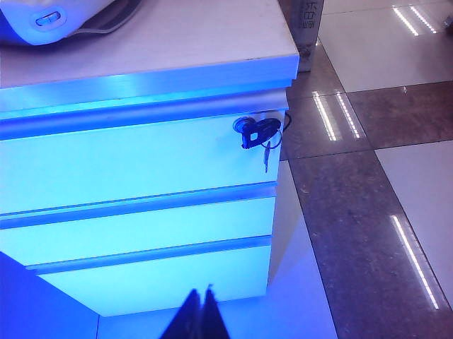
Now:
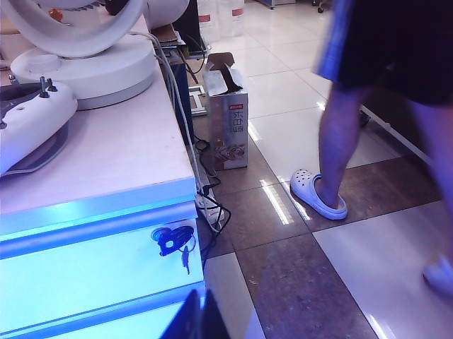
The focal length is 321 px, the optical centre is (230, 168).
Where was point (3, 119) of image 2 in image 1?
out of view
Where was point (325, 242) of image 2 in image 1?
[388, 161]
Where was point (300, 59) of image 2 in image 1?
out of view
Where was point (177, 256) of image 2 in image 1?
[258, 151]
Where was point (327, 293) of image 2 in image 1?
[380, 211]
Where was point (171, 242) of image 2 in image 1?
[256, 135]
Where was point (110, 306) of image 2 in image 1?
[180, 194]
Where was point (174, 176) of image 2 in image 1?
[273, 52]
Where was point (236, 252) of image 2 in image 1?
[289, 160]
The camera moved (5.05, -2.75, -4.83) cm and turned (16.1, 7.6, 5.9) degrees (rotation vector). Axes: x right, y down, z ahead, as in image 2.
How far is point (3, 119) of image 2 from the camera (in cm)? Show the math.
Match in image 1: out of view, so can't triangulate
Depth ≈ 31.4 cm
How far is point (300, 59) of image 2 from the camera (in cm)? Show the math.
Match in image 1: out of view, so can't triangulate
Depth ≈ 273.4 cm
